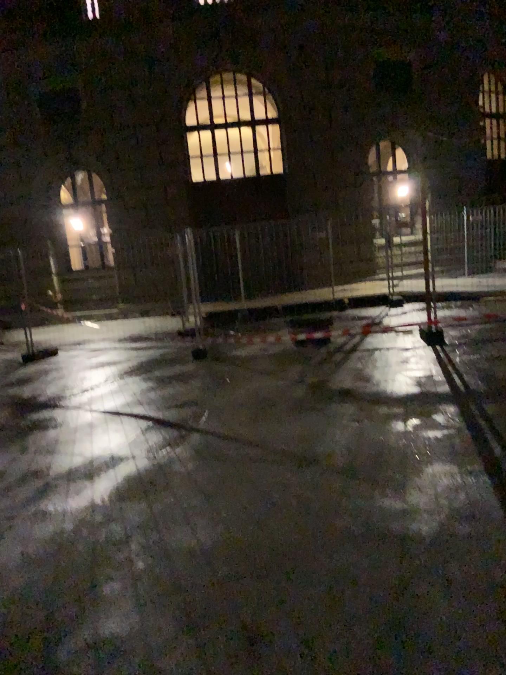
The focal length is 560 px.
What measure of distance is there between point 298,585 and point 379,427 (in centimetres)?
236

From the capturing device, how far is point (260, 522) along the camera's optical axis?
3.10 meters

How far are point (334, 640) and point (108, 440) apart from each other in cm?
316

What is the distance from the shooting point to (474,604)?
223cm

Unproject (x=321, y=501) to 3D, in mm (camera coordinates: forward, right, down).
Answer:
(3314, 411, 1007)

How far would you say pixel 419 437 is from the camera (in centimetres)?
430

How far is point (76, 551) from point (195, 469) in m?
1.16

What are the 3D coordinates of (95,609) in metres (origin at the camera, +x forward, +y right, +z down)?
(2.42, -0.68, 1.20)

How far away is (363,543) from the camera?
9.08 feet

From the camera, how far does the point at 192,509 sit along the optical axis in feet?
11.0

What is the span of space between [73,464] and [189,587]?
213 cm

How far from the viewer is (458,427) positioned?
4.44 m

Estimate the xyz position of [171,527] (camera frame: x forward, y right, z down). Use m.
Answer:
(3.13, -0.45, 1.10)

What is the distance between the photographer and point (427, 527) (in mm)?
2863

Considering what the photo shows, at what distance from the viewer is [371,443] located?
427 centimetres

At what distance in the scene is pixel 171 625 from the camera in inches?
88.1
